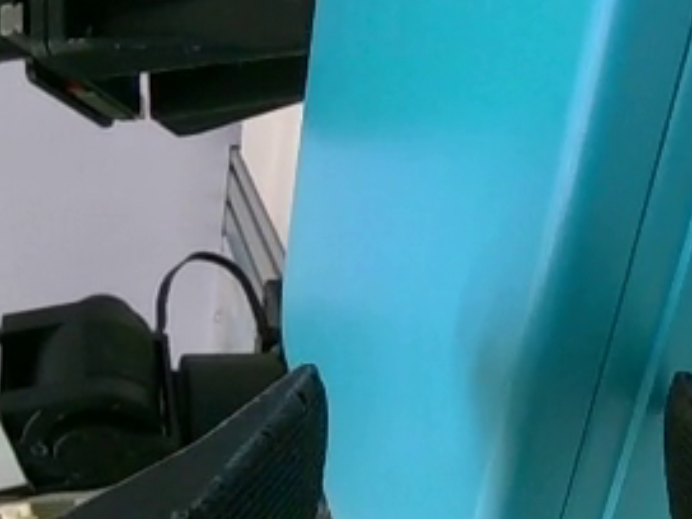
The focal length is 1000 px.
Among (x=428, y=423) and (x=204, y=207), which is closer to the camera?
(x=428, y=423)

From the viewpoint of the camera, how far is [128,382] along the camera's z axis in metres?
0.491

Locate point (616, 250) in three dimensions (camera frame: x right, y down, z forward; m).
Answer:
(0.037, -0.001, 0.132)

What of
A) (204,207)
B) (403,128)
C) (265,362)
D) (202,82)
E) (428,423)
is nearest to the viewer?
(428,423)

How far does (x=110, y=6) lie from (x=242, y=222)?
45.6 cm

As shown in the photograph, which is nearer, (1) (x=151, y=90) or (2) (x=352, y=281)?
(2) (x=352, y=281)

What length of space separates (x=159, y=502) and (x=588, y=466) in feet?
0.228

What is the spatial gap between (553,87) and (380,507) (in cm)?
10.1

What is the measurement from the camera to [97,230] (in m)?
0.826

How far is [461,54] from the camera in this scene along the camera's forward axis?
0.167 metres

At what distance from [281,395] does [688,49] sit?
7.3 centimetres

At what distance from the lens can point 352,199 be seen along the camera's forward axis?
9.21 inches

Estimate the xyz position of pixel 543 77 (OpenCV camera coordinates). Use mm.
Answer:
(27, -25, 135)

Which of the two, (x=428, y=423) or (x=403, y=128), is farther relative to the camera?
(x=403, y=128)

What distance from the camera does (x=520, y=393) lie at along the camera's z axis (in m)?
0.140

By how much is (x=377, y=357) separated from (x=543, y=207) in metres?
0.081

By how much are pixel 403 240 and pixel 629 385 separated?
6.5 centimetres

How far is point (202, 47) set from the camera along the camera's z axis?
0.305 meters

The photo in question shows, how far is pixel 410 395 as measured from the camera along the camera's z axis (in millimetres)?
185

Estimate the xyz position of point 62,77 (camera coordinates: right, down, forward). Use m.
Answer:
(-0.086, -0.056, 0.325)

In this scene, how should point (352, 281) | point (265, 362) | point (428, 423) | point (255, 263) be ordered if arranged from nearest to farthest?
point (428, 423), point (352, 281), point (265, 362), point (255, 263)

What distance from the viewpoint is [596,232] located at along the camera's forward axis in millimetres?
131

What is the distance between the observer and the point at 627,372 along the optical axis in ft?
0.459
